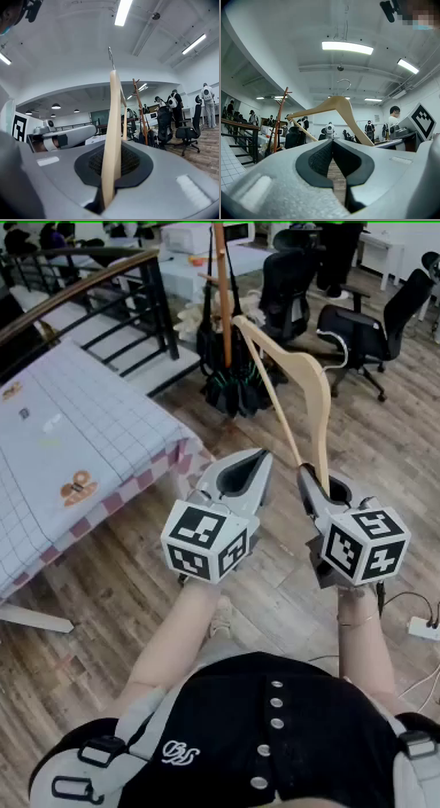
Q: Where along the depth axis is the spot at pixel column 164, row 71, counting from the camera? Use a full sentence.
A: From where the picture was taken, the spot at pixel column 164, row 71 is about 209 centimeters away.
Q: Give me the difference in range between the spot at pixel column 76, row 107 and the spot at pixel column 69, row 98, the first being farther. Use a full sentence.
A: The range offset of the spot at pixel column 76, row 107 beyond the spot at pixel column 69, row 98 is 128 centimeters.
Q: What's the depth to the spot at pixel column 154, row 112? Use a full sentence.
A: The spot at pixel column 154, row 112 appears at a camera distance of 212 centimeters.
